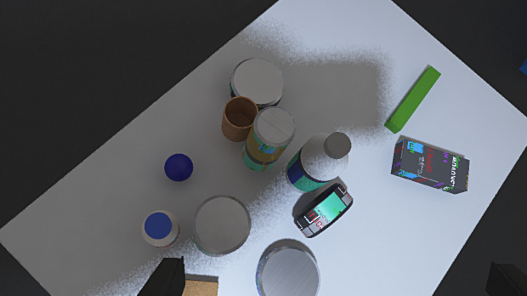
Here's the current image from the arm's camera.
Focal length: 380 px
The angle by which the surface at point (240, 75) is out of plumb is 90°.
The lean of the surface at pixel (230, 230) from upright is 90°.
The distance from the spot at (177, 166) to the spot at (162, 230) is 104 millimetres.
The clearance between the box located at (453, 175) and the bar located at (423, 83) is 18 millimetres.
